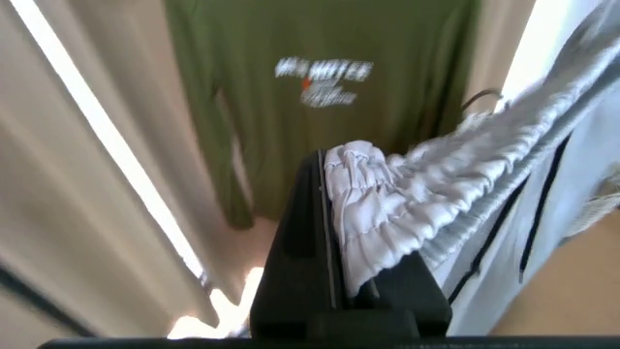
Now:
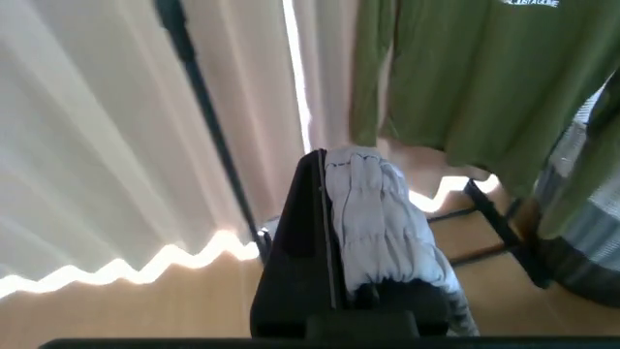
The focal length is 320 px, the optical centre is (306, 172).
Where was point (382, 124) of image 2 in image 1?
[252, 206]
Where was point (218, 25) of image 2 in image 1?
[30, 166]
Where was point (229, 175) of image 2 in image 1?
[83, 335]
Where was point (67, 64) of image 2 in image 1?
out of view
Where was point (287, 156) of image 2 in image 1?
[163, 267]
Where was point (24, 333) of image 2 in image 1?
out of view
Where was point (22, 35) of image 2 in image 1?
out of view
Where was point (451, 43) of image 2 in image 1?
[285, 135]
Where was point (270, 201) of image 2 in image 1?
[163, 310]
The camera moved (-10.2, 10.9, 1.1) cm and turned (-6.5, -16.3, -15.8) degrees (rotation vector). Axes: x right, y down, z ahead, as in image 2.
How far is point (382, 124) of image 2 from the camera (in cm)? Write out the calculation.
Same point in image 1: (252, 206)
Lens distortion: small
Without the rotation = (252, 206) rotated by (6.5, 16.3, 15.8) degrees = (341, 166)
Parallax in y = 166 - 124 = 42 px
Pixels from centre = 166 - 172 = -6 px
Depth = (focal length × move down - pixels from centre × move ahead) / parallax = (320 × 10.9 - (-6) × 1.1) / 42 = (3488 - (-6.6)) / 42 = 3494.6 / 42 = 83.2 cm
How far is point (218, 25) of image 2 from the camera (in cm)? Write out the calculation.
Same point in image 1: (30, 166)
Lens distortion: small
Without the rotation = (30, 166) rotated by (6.5, 16.3, 15.8) degrees = (170, 81)
Parallax in y = 81 - 25 = 56 px
Pixels from centre = 81 - 172 = -91 px
Depth = (focal length × move down - pixels from centre × move ahead) / parallax = (320 × 10.9 - (-91) × 1.1) / 56 = (3488 - (-100.1)) / 56 = 3588.1 / 56 = 64.1 cm
